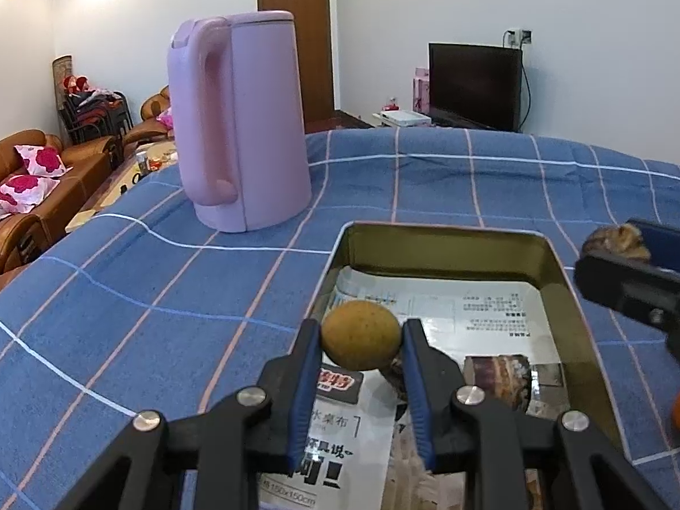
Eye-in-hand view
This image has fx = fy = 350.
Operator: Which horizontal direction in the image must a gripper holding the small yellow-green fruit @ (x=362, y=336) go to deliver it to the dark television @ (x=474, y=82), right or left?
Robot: right
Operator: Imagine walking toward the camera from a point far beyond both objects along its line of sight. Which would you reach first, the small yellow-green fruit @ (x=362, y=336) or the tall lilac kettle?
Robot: the tall lilac kettle
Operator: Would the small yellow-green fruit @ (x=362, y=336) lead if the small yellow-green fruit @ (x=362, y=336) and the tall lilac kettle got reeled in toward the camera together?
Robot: yes
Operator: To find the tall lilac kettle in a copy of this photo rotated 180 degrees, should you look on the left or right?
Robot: right
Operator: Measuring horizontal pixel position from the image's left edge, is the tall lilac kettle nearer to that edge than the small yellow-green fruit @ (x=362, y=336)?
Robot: yes
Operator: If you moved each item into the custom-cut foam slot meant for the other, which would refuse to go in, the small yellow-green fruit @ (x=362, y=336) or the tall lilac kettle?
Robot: the tall lilac kettle
